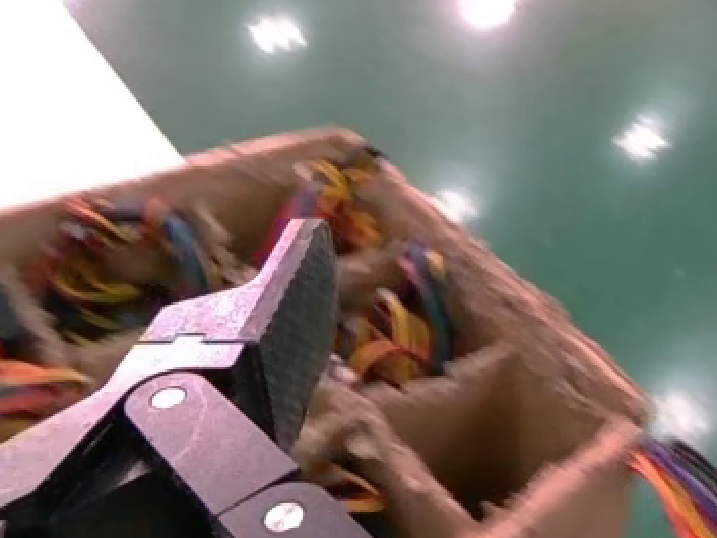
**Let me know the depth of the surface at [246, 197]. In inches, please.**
roughly 20.5 inches

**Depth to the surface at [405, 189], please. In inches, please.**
roughly 20.2 inches

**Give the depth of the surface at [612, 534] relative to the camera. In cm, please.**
roughly 43.1 centimetres

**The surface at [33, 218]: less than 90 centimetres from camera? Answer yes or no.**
yes

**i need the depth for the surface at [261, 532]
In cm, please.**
roughly 8.6 centimetres

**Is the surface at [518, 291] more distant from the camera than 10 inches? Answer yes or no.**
yes

